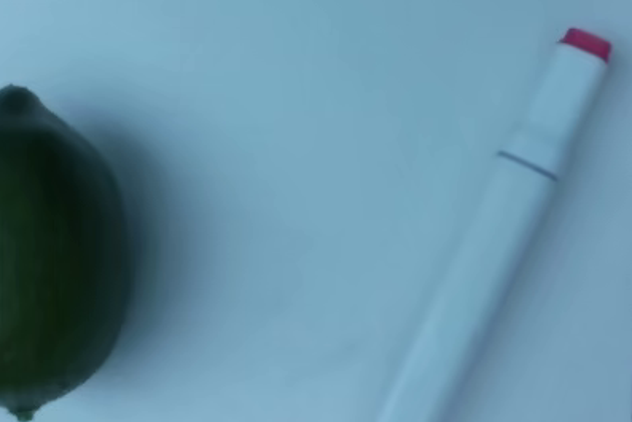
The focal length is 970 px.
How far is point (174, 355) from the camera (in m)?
0.26
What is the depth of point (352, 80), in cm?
26.5
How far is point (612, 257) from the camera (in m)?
0.24
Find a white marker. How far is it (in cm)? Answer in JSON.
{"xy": [534, 156], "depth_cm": 24.8}
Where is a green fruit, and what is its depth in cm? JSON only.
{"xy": [7, 226], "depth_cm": 22.7}
